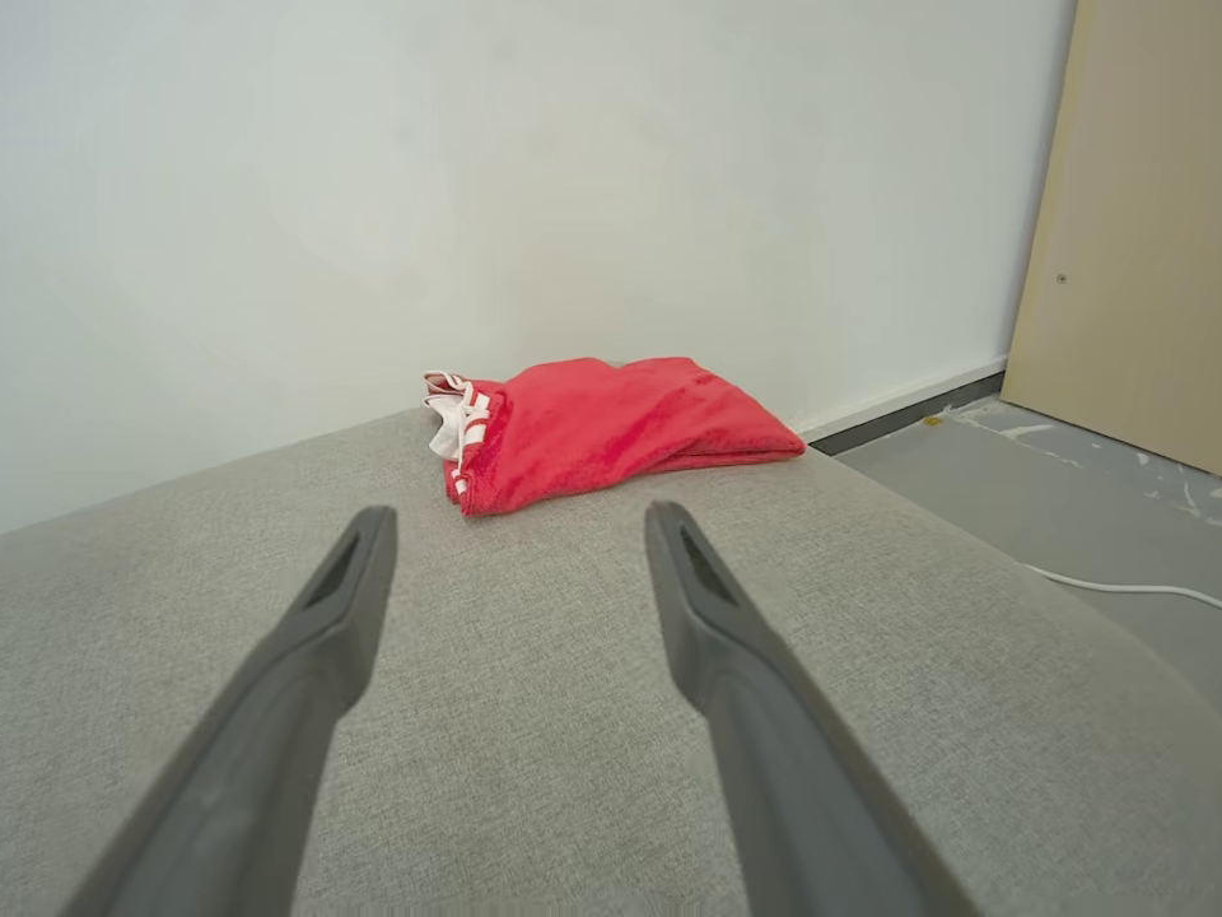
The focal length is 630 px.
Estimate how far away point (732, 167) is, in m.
0.720
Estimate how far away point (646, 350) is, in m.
0.775
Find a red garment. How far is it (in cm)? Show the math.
Location: (584, 424)
Opposite edges: (457, 444), (770, 414)
Size in the image = √((770 − 457)² + (444 − 414)²) = 314 px
Actual size ≈ 18.9 cm
Depth = focal length × actual size ÷ size in the image = 630 × 18.9 ÷ 314 = 37.9 cm
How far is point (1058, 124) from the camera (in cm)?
83.2
